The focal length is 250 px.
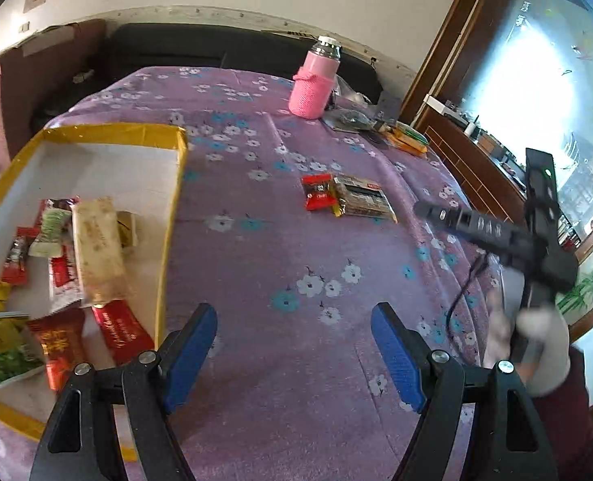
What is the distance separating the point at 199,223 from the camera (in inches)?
8.84

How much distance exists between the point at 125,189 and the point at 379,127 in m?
0.523

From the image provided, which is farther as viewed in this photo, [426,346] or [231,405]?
[231,405]

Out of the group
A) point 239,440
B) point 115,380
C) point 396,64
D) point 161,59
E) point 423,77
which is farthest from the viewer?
point 396,64

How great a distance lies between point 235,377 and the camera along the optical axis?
0.488 ft

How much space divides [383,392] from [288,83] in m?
0.702

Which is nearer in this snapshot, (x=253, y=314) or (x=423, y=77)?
(x=253, y=314)

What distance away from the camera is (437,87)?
1.159 meters

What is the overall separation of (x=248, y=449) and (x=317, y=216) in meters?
0.241

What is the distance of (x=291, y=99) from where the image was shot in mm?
468

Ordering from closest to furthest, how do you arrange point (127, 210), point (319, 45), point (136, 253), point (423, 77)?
point (136, 253)
point (127, 210)
point (319, 45)
point (423, 77)

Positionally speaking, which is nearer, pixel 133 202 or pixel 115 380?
pixel 115 380

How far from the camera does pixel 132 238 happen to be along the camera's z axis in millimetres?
172

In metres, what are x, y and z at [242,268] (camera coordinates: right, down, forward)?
(-0.046, 0.024, 0.210)

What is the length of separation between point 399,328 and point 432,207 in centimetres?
13.8

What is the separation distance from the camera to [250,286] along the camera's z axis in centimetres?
20.1

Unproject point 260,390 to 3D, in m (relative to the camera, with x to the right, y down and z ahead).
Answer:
(-0.025, 0.103, 0.148)

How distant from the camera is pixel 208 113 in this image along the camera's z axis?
337mm

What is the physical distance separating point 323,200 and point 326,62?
0.309m

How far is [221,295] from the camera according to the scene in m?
0.186

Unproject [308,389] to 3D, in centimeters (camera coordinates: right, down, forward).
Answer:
(0.9, 10.9, 15.9)

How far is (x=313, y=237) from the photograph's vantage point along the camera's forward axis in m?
0.263

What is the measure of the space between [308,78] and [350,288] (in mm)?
396
